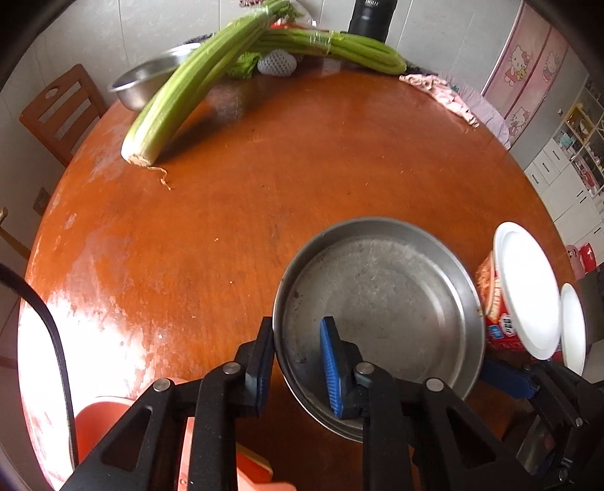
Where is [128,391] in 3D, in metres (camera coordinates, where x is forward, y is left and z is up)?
(0.102, 0.110, -0.082)

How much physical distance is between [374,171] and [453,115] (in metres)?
0.35

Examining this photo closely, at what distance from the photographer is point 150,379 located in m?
0.11

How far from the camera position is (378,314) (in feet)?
0.45

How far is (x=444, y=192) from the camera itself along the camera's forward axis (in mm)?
201

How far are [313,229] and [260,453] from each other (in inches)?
5.93

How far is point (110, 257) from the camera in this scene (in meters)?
0.14

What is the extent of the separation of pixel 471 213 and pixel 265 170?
0.21 m

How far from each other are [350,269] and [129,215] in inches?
7.22

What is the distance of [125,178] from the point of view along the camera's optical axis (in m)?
0.17

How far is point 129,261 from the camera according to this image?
0.14 meters

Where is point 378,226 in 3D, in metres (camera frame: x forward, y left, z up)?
(0.146, -0.052, 0.025)

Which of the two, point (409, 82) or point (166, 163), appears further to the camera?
point (409, 82)

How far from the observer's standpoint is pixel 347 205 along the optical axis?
0.576 ft

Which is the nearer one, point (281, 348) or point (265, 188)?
point (281, 348)

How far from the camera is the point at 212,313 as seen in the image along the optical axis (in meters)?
0.13

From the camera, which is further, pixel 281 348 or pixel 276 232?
pixel 276 232

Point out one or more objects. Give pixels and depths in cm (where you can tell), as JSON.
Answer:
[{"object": "round steel plate", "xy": [385, 302], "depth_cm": 14.2}, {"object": "pink plate", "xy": [104, 425]}, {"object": "pink cloth", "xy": [442, 91], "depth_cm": 32.0}, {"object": "wooden chair", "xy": [56, 113]}, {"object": "steel bowl", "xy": [147, 85]}, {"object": "foam-netted fruit", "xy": [277, 62]}]
